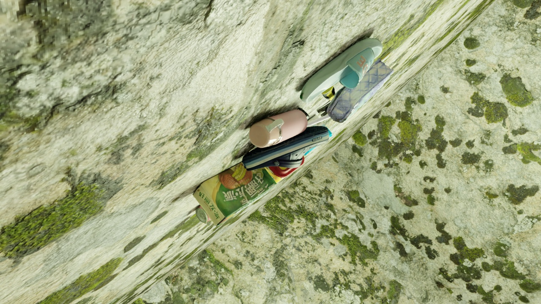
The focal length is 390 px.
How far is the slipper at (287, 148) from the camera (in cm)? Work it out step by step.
Edge pixels: (245, 167), (331, 133)
True size across the line of sight ≈ 25.5 cm
Size in the image = √((331 - 245)² + (167 - 133)²) = 92 px
Depth = focal length · true size / size in the image = 390 · 25.5 / 92 = 108.1 cm
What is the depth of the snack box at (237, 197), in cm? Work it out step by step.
Edge pixels: (199, 219), (271, 171)
True size across the line of sight ≈ 24.7 cm
Size in the image = √((271 - 199)² + (219 - 171)²) = 87 px
Depth = focal length · true size / size in the image = 390 · 24.7 / 87 = 110.7 cm
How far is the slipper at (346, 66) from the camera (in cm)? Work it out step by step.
Edge pixels: (302, 101), (381, 42)
True size across the line of sight ≈ 23.1 cm
Size in the image = √((381 - 302)² + (101 - 42)²) = 99 px
Depth = focal length · true size / size in the image = 390 · 23.1 / 99 = 91.0 cm
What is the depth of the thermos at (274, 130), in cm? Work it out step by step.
Edge pixels: (249, 138), (307, 119)
True size across the line of sight ≈ 14.7 cm
Size in the image = √((307 - 249)² + (138 - 119)²) = 61 px
Depth = focal length · true size / size in the image = 390 · 14.7 / 61 = 94.0 cm
